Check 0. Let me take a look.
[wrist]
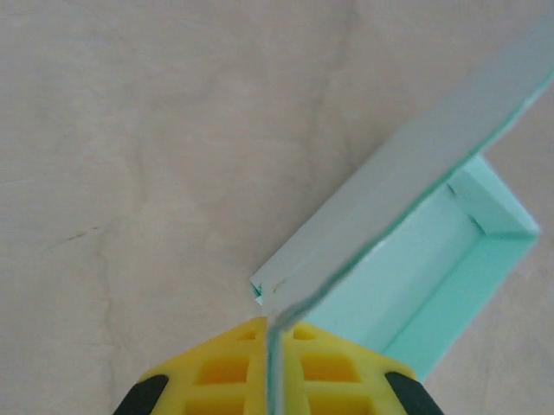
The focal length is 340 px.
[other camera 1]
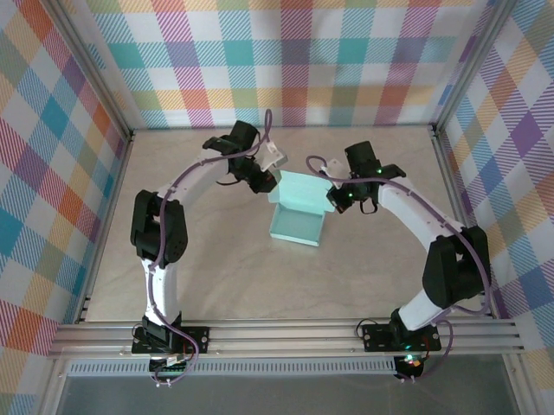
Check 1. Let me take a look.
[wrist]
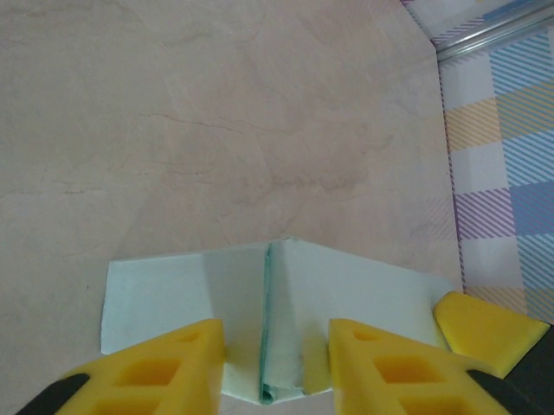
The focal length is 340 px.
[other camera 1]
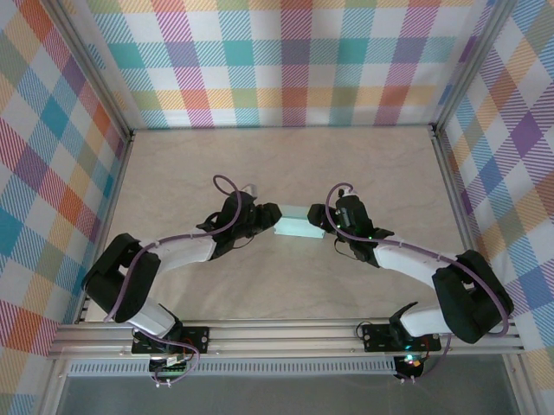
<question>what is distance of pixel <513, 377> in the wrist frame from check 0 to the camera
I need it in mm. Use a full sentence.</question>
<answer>Measured from the camera, pixel <513, 377> in the wrist frame from check 0 is 245 mm away.</answer>
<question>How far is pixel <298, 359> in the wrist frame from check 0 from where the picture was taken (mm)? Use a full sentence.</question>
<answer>The distance between the lens and pixel <298, 359> in the wrist frame from check 0 is 69 mm.</answer>
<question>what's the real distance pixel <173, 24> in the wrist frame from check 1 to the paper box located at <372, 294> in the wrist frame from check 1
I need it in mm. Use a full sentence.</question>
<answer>The vector from pixel <173, 24> in the wrist frame from check 1 to the paper box located at <372, 294> in the wrist frame from check 1 has a length of 188 mm.</answer>
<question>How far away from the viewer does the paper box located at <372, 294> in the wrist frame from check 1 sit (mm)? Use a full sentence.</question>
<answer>In camera coordinates, the paper box located at <372, 294> in the wrist frame from check 1 has a depth of 128 mm.</answer>
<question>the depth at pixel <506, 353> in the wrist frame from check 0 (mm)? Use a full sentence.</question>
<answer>The distance between the camera and pixel <506, 353> in the wrist frame from check 0 comes out to 247 mm.</answer>
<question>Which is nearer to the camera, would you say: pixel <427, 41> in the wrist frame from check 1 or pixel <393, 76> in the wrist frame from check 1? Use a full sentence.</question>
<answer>Of the two, pixel <427, 41> in the wrist frame from check 1 and pixel <393, 76> in the wrist frame from check 1, the one nearest the camera is pixel <393, 76> in the wrist frame from check 1.</answer>
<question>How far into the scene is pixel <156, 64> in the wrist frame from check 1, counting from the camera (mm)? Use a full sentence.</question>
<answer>The camera is separated from pixel <156, 64> in the wrist frame from check 1 by 190 mm.</answer>
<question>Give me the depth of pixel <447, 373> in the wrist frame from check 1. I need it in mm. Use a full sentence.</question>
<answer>The estimated depth of pixel <447, 373> in the wrist frame from check 1 from the camera is 62 mm.</answer>
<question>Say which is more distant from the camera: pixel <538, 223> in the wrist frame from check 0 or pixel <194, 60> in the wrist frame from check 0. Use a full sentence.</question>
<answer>Comparing how far pixel <538, 223> in the wrist frame from check 0 and pixel <194, 60> in the wrist frame from check 0 are from the camera, the farther is pixel <538, 223> in the wrist frame from check 0.</answer>
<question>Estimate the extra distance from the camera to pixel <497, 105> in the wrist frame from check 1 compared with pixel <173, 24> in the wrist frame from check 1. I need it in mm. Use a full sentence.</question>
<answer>Along the viewing axis, pixel <497, 105> in the wrist frame from check 1 lies beyond pixel <173, 24> in the wrist frame from check 1 by 429 mm.</answer>
